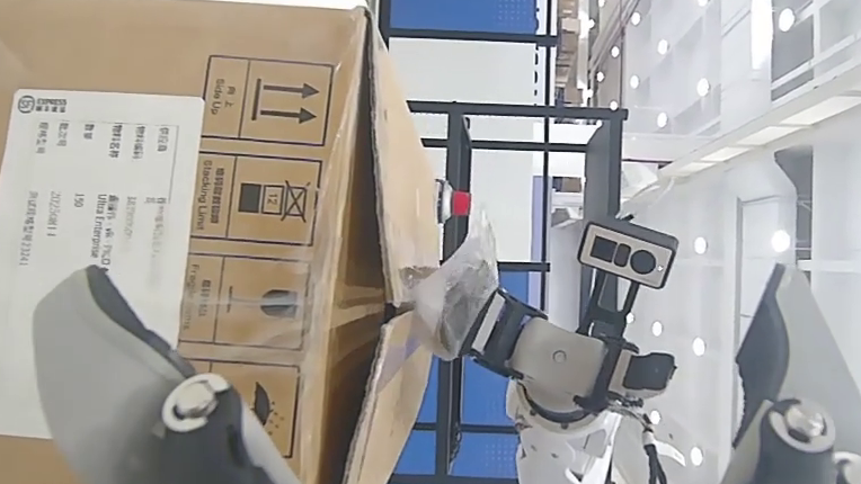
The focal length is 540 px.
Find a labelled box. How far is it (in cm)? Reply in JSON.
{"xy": [254, 99], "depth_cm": 19.5}
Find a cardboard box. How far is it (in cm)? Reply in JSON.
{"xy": [233, 157], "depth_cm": 19.2}
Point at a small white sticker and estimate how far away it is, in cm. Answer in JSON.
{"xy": [98, 173], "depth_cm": 18.9}
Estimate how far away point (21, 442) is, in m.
0.178
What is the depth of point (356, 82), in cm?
19.8
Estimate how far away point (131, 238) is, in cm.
18.7
